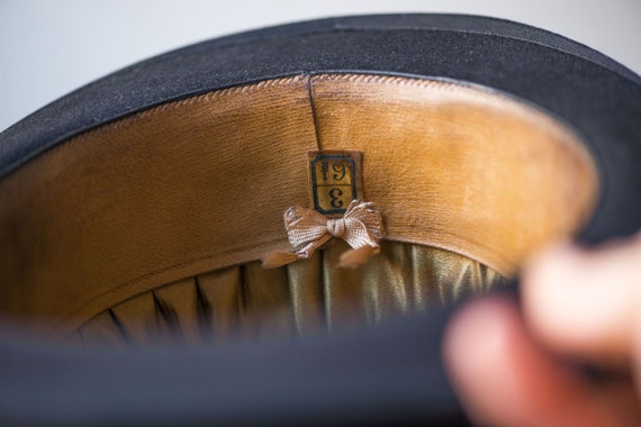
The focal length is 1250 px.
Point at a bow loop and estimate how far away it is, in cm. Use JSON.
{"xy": [326, 228], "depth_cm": 32.4}
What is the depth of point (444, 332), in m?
0.222
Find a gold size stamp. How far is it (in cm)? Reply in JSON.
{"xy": [334, 180], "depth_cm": 32.4}
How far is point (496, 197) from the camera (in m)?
0.299
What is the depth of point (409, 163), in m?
0.315
